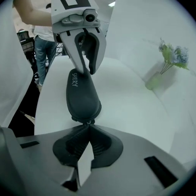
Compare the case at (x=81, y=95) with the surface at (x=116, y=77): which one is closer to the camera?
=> the case at (x=81, y=95)
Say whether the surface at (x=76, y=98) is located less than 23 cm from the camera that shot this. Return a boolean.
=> true
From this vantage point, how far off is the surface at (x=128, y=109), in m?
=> Maybe 0.191 m.
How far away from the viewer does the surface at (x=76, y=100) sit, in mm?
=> I'd say 111 mm.
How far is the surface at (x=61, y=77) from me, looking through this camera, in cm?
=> About 19.8 cm from the camera.
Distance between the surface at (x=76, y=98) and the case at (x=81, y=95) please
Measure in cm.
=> Roughly 1.2 cm in a straight line.
